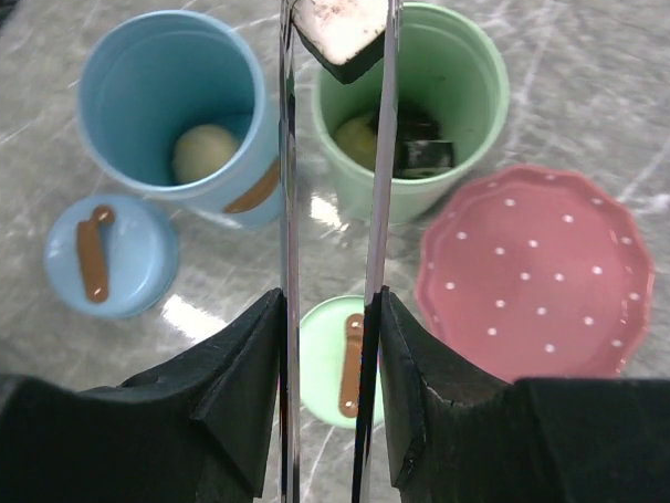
Prompt: What's the depth to the surface at (124, 349), in inches? Answer in a sentence.
Response: I'd say 15.2 inches.

Prompt: Does the surface at (370, 181) lie beyond 5 inches of the camera?
Response: Yes.

Prompt: Tell me the distance between the camera and the surface at (457, 142). Report lengths in inches. Tell me briefly.
Response: About 13.1 inches.

Prompt: Depth to the surface at (390, 407), please. Report lengths in inches. Answer in a sentence.
Response: It's roughly 4.1 inches from the lens.

Prompt: Determine whether the surface at (594, 148) is located at a distance greater than 30 inches from the camera.
Response: No.

Prompt: Checking: how far is the surface at (10, 299) from my camera right now, in inches? Tell me briefly.
Response: About 15.5 inches from the camera.

Prompt: Where along the depth axis is the surface at (648, 2), counting from the camera, in inches? Tell me briefly.
Response: Close to 15.3 inches.

